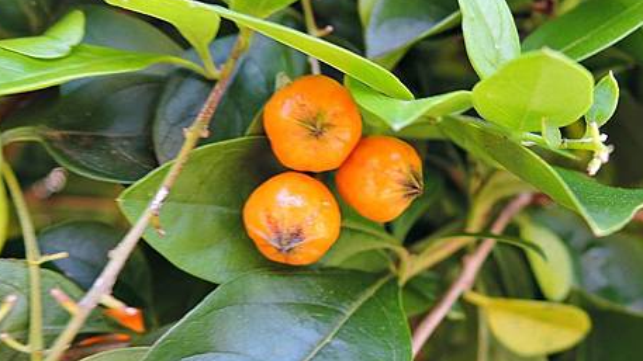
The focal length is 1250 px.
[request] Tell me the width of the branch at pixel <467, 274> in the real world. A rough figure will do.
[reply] Probably around 2 millimeters.
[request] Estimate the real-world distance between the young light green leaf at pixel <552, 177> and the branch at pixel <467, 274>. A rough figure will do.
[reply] Best guess: 47 millimeters.
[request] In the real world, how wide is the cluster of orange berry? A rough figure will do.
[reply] It's about 19 millimeters across.
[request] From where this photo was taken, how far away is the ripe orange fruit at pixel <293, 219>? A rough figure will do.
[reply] Its depth is about 139 millimeters.
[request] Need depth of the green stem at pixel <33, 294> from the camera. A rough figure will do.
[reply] Close to 142 millimeters.
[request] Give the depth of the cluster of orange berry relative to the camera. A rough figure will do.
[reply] Looks like 139 millimeters.
